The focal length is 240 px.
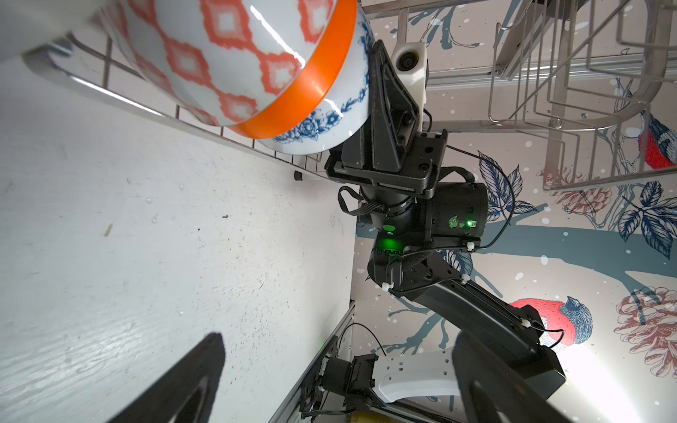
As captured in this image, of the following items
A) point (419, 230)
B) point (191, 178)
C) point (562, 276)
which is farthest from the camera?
point (562, 276)

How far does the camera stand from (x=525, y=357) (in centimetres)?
30.9

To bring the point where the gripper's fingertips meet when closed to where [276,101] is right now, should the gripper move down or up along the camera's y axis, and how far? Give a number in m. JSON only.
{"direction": "up", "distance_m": 0.094}

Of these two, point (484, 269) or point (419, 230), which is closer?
point (419, 230)

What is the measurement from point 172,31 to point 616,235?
0.96 metres

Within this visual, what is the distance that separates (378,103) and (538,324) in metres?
0.36

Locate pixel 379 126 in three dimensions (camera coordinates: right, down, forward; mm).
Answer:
(30, -53, 171)

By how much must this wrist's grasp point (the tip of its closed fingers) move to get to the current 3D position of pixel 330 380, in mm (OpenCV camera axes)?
(-14, 307, 427)

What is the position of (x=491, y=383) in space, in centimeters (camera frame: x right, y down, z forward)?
(4.7, 5.0, 7.2)

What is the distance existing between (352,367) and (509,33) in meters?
0.84

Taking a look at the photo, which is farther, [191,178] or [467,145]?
[467,145]

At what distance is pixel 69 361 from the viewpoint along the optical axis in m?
0.14

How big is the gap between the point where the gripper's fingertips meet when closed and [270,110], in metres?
0.10

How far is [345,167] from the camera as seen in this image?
0.21 metres

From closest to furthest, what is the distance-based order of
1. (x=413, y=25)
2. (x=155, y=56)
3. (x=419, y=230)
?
(x=155, y=56), (x=419, y=230), (x=413, y=25)

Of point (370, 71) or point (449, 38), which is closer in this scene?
point (370, 71)

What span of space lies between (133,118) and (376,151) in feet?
0.56

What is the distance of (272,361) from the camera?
35.8 centimetres

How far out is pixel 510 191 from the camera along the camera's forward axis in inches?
27.78

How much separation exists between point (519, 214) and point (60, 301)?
0.89 metres

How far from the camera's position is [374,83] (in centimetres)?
15.5

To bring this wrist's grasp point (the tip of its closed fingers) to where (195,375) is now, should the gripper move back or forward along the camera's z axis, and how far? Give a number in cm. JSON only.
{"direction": "back", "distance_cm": 1.8}

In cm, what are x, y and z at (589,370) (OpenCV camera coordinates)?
(67.8, 41.5, 64.1)

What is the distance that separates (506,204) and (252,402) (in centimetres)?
77.1

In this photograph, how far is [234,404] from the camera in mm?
285

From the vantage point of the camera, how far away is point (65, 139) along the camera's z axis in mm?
131

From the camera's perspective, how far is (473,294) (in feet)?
1.01
